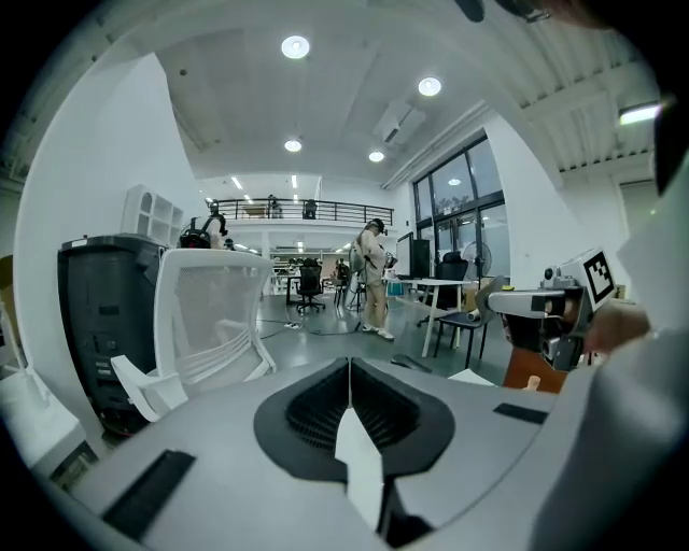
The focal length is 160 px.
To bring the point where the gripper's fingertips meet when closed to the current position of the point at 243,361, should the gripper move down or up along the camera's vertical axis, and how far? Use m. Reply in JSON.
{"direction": "down", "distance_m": 0.277}

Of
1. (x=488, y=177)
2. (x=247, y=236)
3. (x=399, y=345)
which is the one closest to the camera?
(x=399, y=345)

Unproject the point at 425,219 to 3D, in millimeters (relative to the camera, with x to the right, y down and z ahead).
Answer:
(2732, -2083, 5271)

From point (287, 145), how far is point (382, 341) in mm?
5849

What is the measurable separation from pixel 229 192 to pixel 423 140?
22.414ft

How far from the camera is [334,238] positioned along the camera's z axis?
591.9 centimetres

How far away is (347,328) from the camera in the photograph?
7.730 ft

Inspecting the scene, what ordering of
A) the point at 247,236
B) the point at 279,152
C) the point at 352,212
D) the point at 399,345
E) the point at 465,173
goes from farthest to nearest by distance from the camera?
the point at 352,212 → the point at 247,236 → the point at 279,152 → the point at 465,173 → the point at 399,345

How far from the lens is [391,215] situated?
641.4 cm

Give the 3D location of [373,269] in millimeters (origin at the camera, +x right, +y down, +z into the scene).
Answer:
(299, -100, 1961)

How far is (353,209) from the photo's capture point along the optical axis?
603.6 centimetres

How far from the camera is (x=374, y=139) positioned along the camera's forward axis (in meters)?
4.18

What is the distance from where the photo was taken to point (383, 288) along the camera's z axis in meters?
2.05

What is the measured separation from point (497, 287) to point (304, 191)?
253.27 inches

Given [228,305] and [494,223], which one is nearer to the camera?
[228,305]

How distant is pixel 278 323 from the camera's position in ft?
8.17

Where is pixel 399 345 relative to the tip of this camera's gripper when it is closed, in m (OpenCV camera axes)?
(0.583, 0.731, 1.638)

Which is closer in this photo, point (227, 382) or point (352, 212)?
point (227, 382)

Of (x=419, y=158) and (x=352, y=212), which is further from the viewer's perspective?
(x=352, y=212)

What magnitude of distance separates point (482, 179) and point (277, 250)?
6694 mm

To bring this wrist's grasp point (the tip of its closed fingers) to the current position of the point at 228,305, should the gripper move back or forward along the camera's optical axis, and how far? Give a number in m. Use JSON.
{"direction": "forward", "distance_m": 0.353}

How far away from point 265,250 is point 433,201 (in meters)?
5.99

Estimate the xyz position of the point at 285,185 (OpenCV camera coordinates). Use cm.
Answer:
(-234.7, -347.0, 543.5)

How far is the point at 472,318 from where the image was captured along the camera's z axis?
1.15 metres

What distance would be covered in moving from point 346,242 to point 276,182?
3.53m

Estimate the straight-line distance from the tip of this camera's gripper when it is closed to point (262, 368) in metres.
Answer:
0.69

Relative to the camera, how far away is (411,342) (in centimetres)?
181.0
